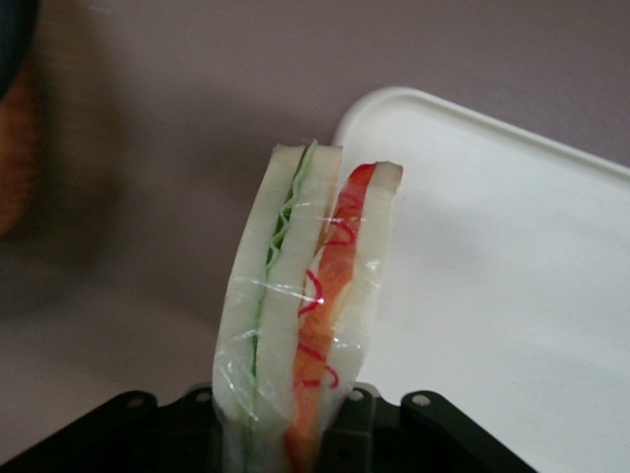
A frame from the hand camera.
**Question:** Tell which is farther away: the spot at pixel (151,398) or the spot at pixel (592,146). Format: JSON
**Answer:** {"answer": "spot at pixel (592,146)"}

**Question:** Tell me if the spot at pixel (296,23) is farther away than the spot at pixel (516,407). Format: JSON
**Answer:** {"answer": false}

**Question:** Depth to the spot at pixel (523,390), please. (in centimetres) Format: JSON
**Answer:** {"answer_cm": 25.0}

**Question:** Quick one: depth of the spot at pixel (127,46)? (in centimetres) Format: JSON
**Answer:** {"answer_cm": 23.2}

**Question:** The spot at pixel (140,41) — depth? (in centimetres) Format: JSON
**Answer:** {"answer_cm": 23.0}

